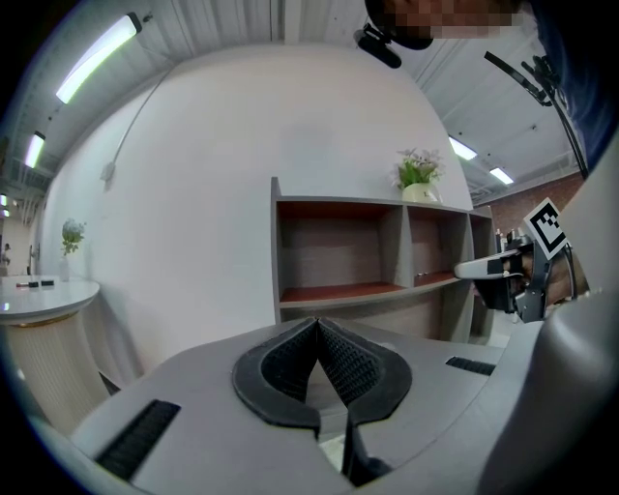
From the lens, pixel (396, 268) is about 357 millimetres away.
Taking depth into account, pixel (396, 268) and pixel (351, 317) are 197 millimetres apart.
Seen from the camera, pixel (226, 291) lies at a depth of 382 millimetres.
The camera's distance to pixel (351, 317) comes out to 410 millimetres.
Looking through the camera, pixel (346, 213) is about 380 millimetres away.
The distance separating pixel (232, 323) and pixel (402, 286) is roughly 483 millimetres.
